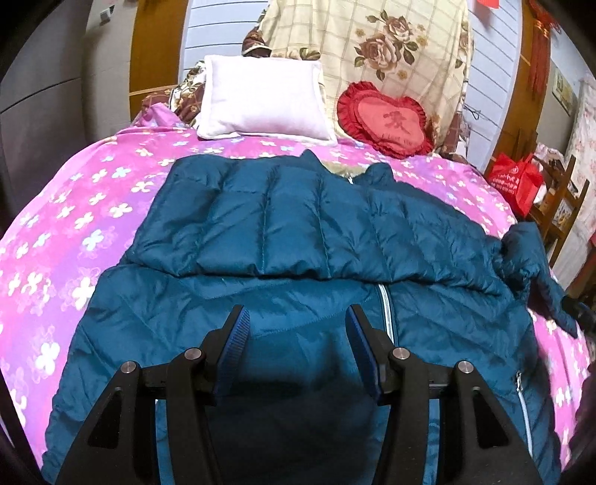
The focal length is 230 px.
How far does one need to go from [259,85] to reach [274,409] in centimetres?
74.0

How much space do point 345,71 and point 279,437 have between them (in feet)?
3.382

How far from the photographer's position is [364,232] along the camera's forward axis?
23.5cm

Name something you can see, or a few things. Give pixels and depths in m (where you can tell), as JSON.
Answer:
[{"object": "pillow", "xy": [261, 101], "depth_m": 0.549}, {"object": "folded jacket", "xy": [283, 224], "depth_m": 0.221}, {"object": "bedspread", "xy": [75, 224]}]

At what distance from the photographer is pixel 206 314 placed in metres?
0.154

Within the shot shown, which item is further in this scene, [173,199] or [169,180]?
[169,180]

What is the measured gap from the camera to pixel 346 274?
0.657ft

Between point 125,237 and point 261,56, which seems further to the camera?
point 261,56

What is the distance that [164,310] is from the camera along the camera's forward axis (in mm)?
148

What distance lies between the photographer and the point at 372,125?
29.87 inches

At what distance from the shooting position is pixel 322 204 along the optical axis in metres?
0.259

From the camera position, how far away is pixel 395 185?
1.234ft

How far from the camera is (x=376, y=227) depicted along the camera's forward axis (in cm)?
24.9

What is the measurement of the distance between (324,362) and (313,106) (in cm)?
70.6

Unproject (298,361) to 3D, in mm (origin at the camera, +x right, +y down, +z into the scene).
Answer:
(0, 74, 139)

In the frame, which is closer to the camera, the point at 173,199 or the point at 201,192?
the point at 173,199

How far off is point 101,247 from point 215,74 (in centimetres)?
64.2

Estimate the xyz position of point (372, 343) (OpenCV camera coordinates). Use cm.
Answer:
(3.0, 3.8, 8.3)
